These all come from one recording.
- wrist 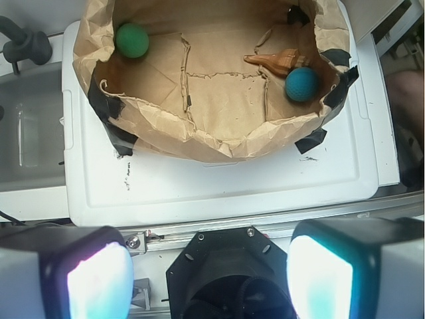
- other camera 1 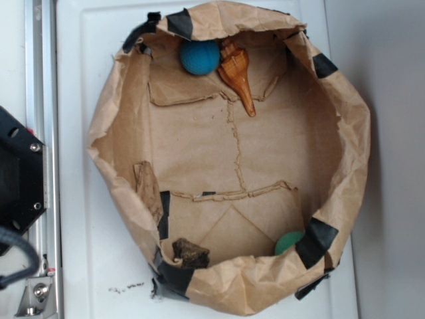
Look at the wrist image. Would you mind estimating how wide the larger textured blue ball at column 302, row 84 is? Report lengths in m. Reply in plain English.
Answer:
Approximately 0.038 m.
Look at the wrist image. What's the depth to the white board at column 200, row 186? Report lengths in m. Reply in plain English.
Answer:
0.278 m from the camera.
